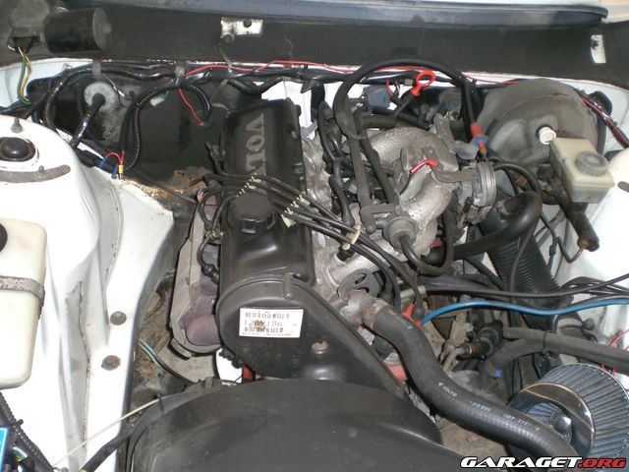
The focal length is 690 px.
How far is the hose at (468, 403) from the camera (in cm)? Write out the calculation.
Edge pixels: (364, 314), (552, 457)
Actual size ≈ 34.5 cm
Size in the image = √((552 - 364)² + (457 - 314)²) = 236 px
Distance from the camera = focal length · actual size / size in the image = 690 · 34.5 / 236 = 100.9 cm
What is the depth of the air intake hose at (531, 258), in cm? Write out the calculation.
Edge pixels: (508, 197), (535, 328)
Actual size ≈ 24.7 cm
Size in the image = √((535 - 508)² + (328 - 197)²) = 134 px
Distance from the camera = focal length · actual size / size in the image = 690 · 24.7 / 134 = 127.2 cm
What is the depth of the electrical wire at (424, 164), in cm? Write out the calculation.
Edge pixels: (409, 170), (438, 162)
Actual size ≈ 5.2 cm
Size in the image = √((438 - 409)² + (170 - 162)²) = 30 px
Distance from the camera = focal length · actual size / size in the image = 690 · 5.2 / 30 = 119.6 cm
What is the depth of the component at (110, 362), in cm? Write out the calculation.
Edge pixels: (101, 362), (120, 362)
Actual size ≈ 3.0 cm
Size in the image = 120 - 101 = 19 px
Distance from the camera = focal length · actual size / size in the image = 690 · 3.0 / 19 = 108.9 cm
